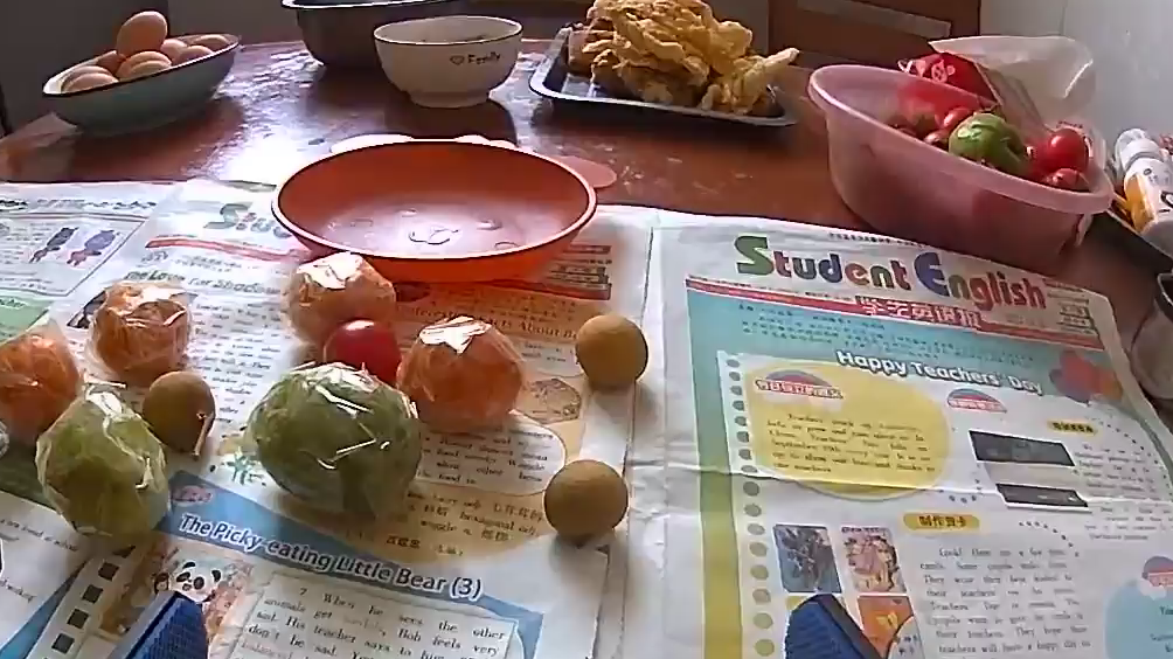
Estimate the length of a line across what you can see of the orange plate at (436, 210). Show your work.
Physical size ≈ 15.3 cm
Opposite edges: (273, 210), (594, 210)
Apparent size = 594 - 273 = 321 px
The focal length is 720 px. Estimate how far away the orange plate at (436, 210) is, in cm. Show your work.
Distance = focal length * physical size / apparent size = 720 * 15.3 / 321 = 34.3 cm
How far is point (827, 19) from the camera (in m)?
0.985
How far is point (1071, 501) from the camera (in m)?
0.211
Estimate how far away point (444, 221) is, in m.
0.356
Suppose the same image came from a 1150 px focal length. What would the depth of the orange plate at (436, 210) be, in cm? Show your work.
Distance = focal length * physical size / apparent size = 1150 * 15.3 / 321 = 54.8 cm
